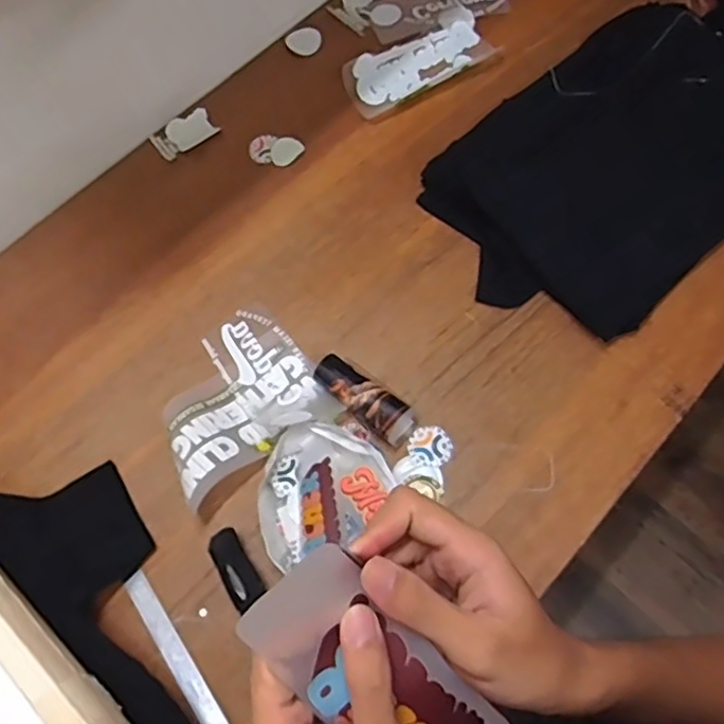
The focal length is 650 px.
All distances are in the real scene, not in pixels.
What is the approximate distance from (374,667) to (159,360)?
0.703 meters

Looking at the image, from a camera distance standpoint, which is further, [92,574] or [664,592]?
[664,592]

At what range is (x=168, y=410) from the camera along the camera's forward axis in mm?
828

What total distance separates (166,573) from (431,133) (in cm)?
74.2

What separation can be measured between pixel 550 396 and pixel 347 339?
0.284m

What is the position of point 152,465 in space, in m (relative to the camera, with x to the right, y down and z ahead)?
(-0.273, 0.135, 0.847)

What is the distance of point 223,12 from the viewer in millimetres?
1068

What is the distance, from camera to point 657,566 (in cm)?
149.1

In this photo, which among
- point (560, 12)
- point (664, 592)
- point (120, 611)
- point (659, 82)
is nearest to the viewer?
point (120, 611)

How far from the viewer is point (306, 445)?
0.816 m

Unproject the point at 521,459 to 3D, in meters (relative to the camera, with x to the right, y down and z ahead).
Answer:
(0.202, 0.124, 0.822)

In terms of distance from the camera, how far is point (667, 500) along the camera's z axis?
5.126ft

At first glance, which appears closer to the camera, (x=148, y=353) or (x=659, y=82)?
(x=148, y=353)

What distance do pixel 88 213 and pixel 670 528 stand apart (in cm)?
140.6

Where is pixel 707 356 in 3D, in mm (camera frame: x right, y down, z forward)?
(462, -8, 868)

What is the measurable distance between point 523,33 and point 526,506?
84.2cm

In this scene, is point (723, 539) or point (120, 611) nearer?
point (120, 611)

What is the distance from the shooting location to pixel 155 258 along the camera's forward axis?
0.966m

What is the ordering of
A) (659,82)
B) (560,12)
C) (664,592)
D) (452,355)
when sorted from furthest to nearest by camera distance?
(664,592)
(560,12)
(659,82)
(452,355)

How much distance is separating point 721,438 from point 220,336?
51.87 inches

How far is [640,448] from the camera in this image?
0.825m

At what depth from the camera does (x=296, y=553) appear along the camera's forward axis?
76.3 centimetres

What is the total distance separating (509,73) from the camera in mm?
1051
